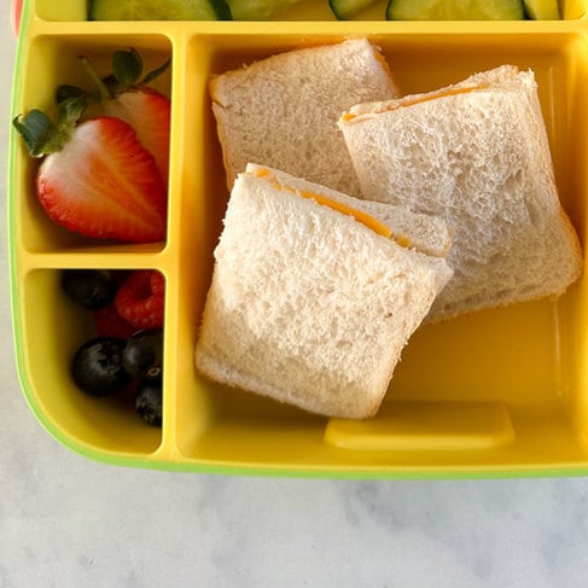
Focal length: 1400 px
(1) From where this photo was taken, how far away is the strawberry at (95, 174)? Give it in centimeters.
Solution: 37.7
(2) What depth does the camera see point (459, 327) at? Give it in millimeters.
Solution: 405
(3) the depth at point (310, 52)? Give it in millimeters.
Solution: 394
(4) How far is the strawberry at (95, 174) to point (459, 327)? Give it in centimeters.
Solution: 11.3
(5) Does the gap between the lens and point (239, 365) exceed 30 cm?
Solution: Yes.
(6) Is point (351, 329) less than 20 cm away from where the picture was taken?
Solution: No.
